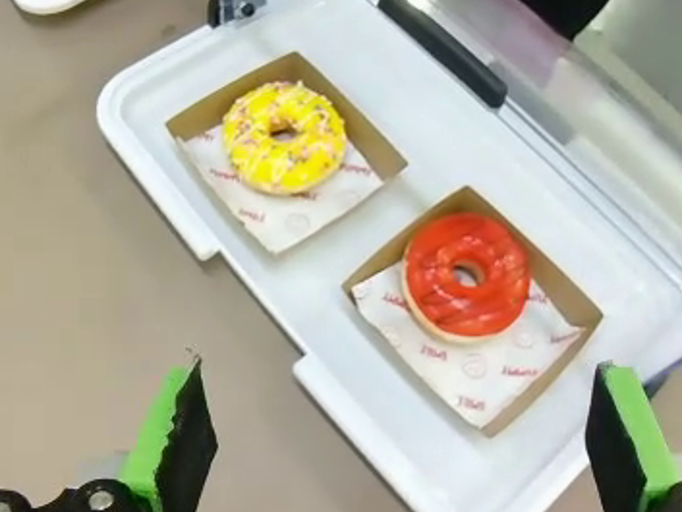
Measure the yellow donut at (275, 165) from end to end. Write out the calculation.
Real size ≈ 9.2 cm
Edges: (232, 164), (338, 112)
Size in pixels = √((338 − 232)² + (164 − 112)²) = 118 px
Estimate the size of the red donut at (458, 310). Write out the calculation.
Real size ≈ 9.2 cm
Edges: (467, 213), (467, 341)
Size in pixels = 341 − 213 = 128 px
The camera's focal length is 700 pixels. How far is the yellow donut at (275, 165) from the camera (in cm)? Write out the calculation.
Distance from the camera = focal length × real size ÷ size in pixels = 700 × 9.2 ÷ 118 = 54.6 cm
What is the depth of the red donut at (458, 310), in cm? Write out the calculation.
Distance from the camera = focal length × real size ÷ size in pixels = 700 × 9.2 ÷ 128 = 50.3 cm
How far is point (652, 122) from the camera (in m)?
0.38
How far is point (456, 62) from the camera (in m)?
0.36
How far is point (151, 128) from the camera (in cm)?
53.5
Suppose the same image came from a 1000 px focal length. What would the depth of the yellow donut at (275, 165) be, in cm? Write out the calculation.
Distance from the camera = focal length × real size ÷ size in pixels = 1000 × 9.2 ÷ 118 = 78.0 cm
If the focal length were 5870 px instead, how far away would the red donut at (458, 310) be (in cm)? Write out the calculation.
Distance from the camera = focal length × real size ÷ size in pixels = 5870 × 9.2 ÷ 128 = 421.9 cm
